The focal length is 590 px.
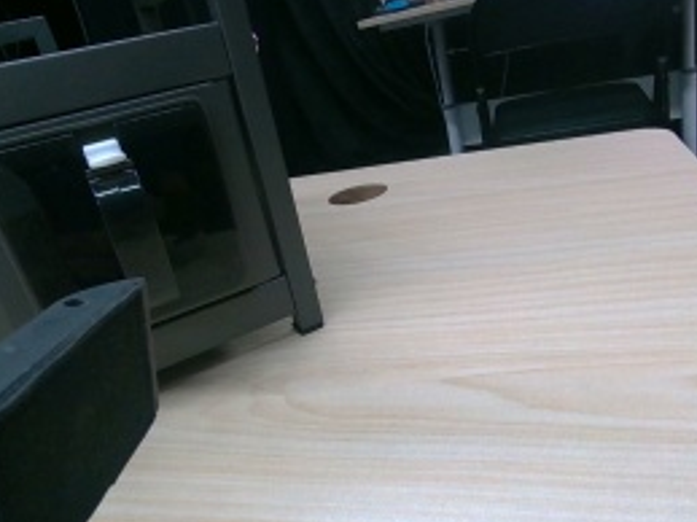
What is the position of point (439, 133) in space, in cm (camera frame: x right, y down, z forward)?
(37.5, -52.1, 237.5)

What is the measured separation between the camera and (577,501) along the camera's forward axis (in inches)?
8.16

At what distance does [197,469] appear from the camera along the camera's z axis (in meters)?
0.275

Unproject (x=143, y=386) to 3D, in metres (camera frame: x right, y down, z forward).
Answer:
(-0.031, 0.019, 0.090)

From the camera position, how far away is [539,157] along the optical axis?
0.620 meters

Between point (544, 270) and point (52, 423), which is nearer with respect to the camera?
point (52, 423)

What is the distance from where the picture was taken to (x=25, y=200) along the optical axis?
0.287 metres

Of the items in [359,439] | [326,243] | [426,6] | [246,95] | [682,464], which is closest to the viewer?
[682,464]

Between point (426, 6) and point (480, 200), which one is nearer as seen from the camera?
point (480, 200)

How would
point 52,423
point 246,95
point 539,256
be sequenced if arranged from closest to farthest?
point 52,423 → point 246,95 → point 539,256

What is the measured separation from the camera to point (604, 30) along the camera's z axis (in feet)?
4.564

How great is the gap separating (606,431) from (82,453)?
0.710 ft

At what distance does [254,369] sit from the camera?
348mm

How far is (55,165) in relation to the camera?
0.291m

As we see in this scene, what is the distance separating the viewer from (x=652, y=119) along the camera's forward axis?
55.72 inches

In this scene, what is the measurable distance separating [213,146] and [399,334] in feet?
0.492

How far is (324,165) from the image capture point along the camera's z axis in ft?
8.269

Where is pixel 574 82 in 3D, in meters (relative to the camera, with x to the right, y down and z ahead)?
(0.812, -0.643, 2.056)

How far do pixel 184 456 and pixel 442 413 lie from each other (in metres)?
0.125

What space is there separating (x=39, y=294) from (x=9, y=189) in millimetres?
53

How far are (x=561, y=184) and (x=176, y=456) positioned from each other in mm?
400

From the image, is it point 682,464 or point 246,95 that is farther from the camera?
point 246,95

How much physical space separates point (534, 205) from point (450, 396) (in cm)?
26.2
